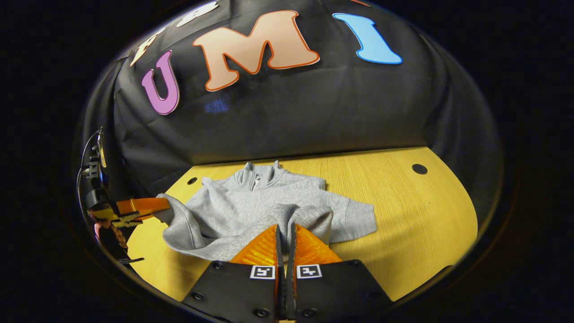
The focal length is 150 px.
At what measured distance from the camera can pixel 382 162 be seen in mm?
363

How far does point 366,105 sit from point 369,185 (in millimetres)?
261

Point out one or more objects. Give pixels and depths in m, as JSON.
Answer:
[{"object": "wooden table", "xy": [404, 216], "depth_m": 0.205}, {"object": "black cloth wall", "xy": [292, 116], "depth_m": 0.399}]

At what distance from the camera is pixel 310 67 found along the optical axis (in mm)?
307

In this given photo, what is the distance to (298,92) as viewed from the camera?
35.6cm

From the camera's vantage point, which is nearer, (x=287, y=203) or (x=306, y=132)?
(x=287, y=203)

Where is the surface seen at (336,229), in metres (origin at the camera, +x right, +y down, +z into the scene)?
(0.086, 0.129, 0.220)

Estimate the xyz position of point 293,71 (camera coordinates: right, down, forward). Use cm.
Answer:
(1.8, -29.5, 32.1)

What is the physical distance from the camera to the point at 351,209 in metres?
0.251

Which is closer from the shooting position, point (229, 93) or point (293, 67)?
point (293, 67)

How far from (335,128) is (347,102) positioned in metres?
0.097

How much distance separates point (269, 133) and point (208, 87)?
0.283 meters

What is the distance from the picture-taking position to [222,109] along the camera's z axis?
40.3 centimetres

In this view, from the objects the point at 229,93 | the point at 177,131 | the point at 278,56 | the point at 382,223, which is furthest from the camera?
the point at 177,131

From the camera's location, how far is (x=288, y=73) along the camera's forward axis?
12.85 inches

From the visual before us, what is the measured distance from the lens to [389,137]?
383mm

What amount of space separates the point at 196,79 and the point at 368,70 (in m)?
0.551

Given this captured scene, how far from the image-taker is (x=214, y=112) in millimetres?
409
